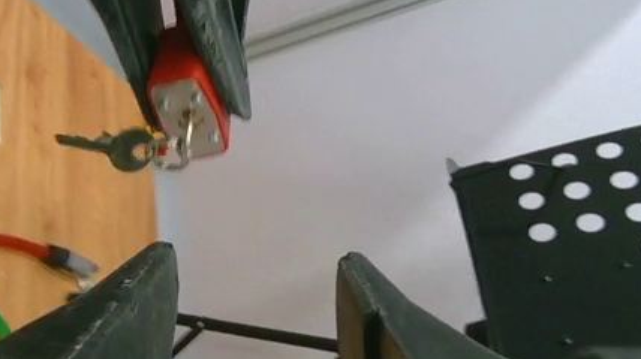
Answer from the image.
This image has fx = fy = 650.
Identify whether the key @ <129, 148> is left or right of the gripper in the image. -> left
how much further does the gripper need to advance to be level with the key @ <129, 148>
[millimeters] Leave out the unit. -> 49
